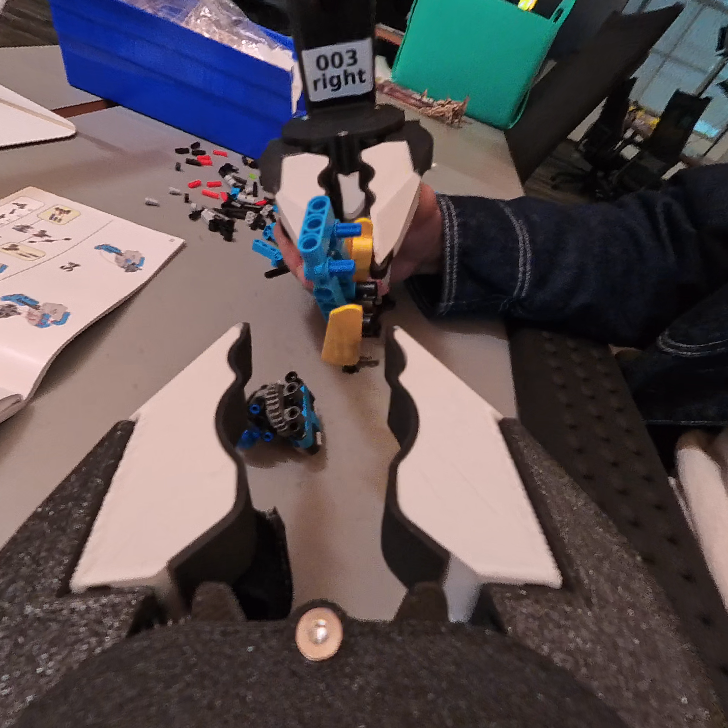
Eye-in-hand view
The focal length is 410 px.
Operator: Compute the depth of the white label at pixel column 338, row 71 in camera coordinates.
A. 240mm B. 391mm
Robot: A.
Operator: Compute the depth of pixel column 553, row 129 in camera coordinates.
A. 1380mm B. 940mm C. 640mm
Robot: B.
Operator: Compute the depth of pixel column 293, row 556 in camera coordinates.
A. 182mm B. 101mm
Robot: A.
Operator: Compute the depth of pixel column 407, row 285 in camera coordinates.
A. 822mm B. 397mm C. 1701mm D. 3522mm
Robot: B.
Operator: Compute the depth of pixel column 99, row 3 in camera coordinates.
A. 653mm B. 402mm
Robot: B.
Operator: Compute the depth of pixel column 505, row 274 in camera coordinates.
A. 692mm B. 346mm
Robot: B.
